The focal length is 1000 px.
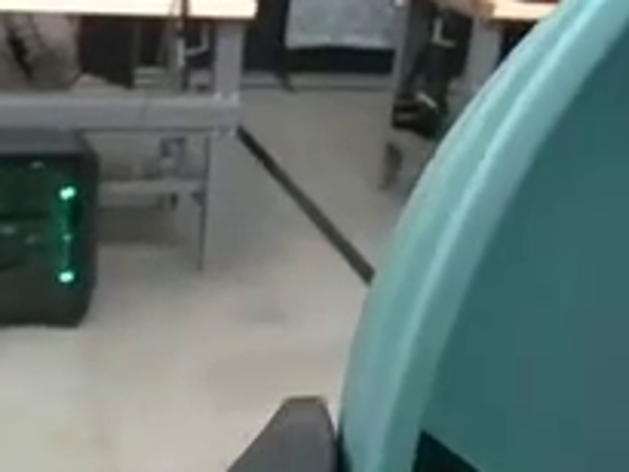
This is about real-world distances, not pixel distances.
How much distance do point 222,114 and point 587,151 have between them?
2.452 metres

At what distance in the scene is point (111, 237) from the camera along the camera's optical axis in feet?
10.002

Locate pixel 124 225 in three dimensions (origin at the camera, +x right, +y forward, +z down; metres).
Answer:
(-0.615, 3.162, -0.033)

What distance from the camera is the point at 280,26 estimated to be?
3904mm

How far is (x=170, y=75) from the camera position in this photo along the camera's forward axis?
2.595 meters

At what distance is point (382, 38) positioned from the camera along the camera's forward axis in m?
4.043

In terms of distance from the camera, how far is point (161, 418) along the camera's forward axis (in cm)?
214.5

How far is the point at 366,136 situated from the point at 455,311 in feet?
12.969

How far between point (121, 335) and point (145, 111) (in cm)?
56.8

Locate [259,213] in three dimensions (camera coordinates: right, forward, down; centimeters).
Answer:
(-19.4, 336.5, -7.5)

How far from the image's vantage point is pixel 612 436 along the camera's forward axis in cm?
12.8

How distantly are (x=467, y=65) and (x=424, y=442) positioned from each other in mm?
3103

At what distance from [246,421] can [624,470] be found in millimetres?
2081

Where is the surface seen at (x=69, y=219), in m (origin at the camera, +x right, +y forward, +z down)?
(-0.601, 2.392, -0.040)

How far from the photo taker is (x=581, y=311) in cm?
12.1

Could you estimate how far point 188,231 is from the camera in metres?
3.153

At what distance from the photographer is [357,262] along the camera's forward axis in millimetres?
3024
